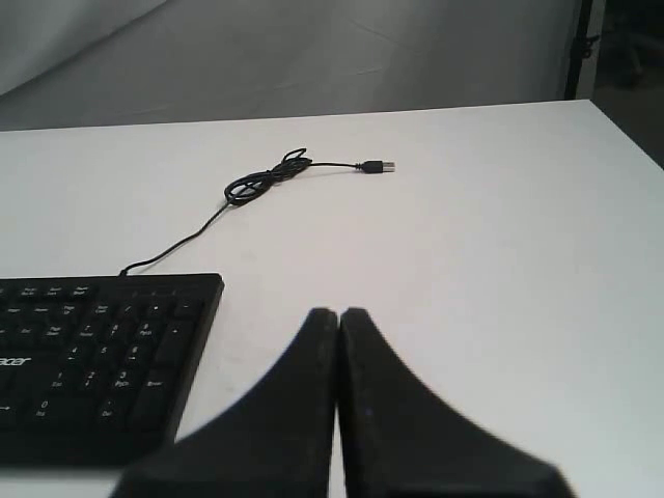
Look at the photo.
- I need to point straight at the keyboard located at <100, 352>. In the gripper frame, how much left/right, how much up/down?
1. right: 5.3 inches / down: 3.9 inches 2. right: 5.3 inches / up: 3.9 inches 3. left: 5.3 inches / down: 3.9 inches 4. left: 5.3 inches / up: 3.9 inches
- 3
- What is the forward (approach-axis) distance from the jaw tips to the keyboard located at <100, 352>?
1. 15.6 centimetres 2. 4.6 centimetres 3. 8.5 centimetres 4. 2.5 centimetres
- 1
